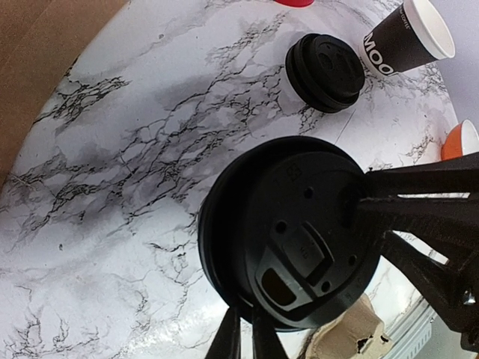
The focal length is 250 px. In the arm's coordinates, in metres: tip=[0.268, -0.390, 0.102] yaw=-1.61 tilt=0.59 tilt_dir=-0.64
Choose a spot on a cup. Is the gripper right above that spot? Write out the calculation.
Cup: at (413, 37)
Going straight down, the gripper lands at: (198, 257)
Error right in the image ≈ 0.206 m
Error up in the image ≈ 0.214 m
Image right, in the arm's axes = (cos(yaw), sin(yaw)) = (cos(-1.61), sin(-1.61)) = (-0.039, -0.999)
Image up, in the arm's axes = (-sin(yaw), cos(yaw)) = (0.999, -0.039)
Move = error right × image right + error up × image up = 0.206 × (-0.039, -0.999) + 0.214 × (0.999, -0.039) = (0.206, -0.214) m
Goal = tip + move = (0.268, -0.390) + (0.206, -0.214) = (0.474, -0.604) m
Length of the move = √(0.206² + (-0.214)²) = 0.297 m
Lined up (within 0.02 m)? 0.297 ≥ 0.02, so no
